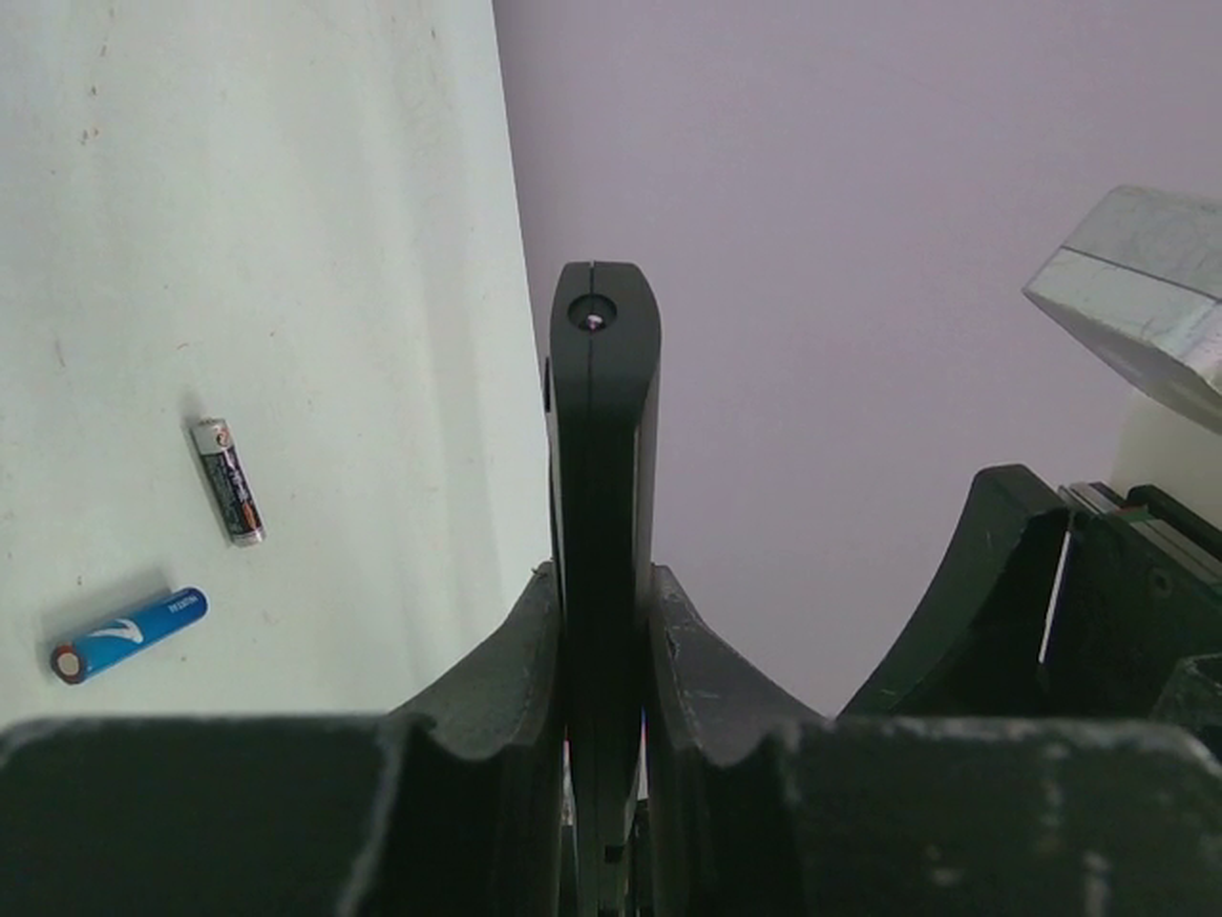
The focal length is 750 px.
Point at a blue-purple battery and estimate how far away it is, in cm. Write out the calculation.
Position in the image: (121, 639)
Opposite edges: (53, 672), (205, 596)
Apparent span = sqrt((205 - 53)^2 + (672 - 596)^2) = 170 px
Actual span ≈ 4.3 cm
Depth = focal length * actual span / apparent span = 750 * 4.3 / 170 = 19.0 cm
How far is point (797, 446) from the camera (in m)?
0.713
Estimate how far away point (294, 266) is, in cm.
30.3
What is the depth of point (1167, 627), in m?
0.131
